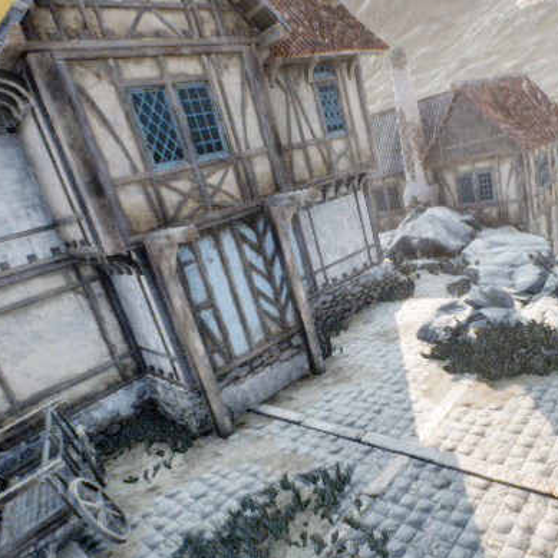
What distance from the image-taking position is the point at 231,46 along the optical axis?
931 cm

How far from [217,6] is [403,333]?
26.4 feet

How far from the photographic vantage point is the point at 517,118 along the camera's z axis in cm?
1858

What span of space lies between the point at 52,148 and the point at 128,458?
19.2 feet

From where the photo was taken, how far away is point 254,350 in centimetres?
993

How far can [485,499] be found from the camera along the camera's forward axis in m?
5.50

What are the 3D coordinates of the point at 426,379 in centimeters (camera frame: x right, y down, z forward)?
(300, 203, 882)

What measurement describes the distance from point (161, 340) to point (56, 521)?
3.58 meters

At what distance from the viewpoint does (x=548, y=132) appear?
62.0 ft

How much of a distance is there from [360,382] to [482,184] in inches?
530

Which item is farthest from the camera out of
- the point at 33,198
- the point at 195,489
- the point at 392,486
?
the point at 33,198

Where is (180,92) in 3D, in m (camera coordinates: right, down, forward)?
(-1.69, -3.30, 8.76)

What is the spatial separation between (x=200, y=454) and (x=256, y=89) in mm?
7245

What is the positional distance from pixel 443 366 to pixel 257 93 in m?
6.68

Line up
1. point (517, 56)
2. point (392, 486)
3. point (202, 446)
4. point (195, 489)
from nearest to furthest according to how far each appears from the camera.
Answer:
point (392, 486) < point (195, 489) < point (202, 446) < point (517, 56)

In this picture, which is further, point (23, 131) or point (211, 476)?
point (23, 131)

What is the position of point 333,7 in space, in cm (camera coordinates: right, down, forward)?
(165, -767, 1354)

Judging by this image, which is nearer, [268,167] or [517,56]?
[268,167]

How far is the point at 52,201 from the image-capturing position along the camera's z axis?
932 centimetres

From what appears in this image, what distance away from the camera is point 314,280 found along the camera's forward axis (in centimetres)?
1299

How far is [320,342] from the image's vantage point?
11533mm

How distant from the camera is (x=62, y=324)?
9777 millimetres

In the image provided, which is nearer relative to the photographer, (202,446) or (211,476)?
(211,476)
